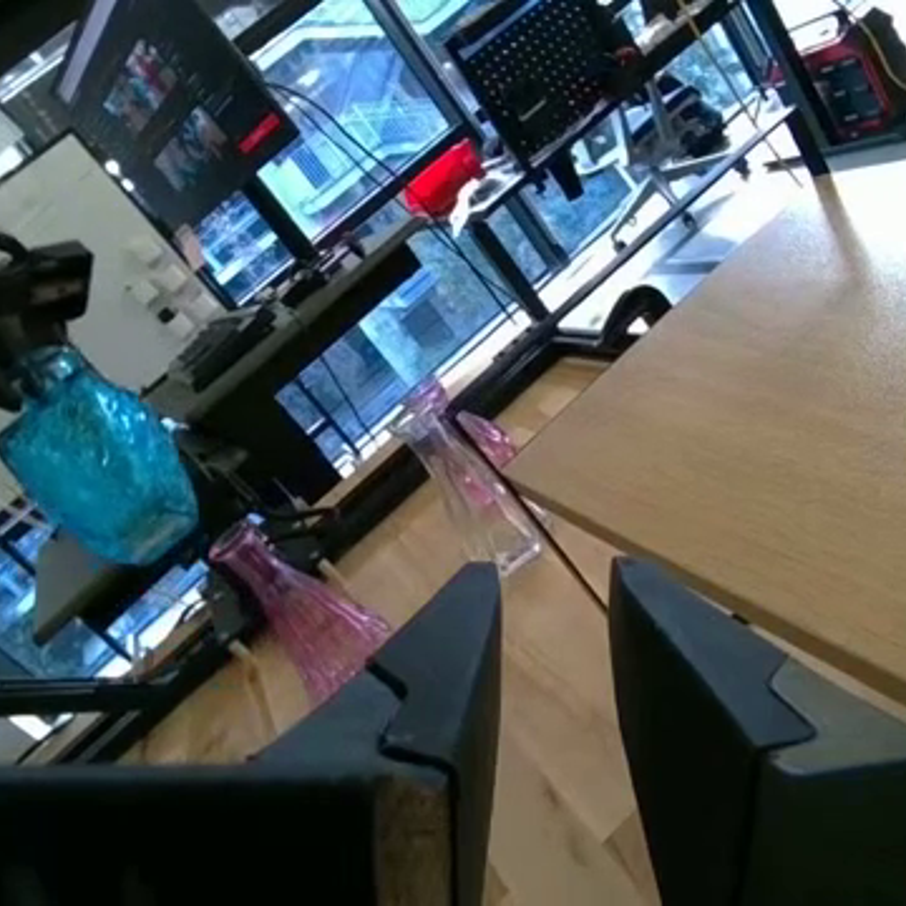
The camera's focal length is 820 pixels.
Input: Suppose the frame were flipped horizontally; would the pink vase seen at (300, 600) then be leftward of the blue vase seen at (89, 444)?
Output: yes
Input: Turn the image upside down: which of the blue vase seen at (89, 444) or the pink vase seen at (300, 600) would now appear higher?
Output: the pink vase
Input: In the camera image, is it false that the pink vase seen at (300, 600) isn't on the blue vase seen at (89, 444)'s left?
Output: no
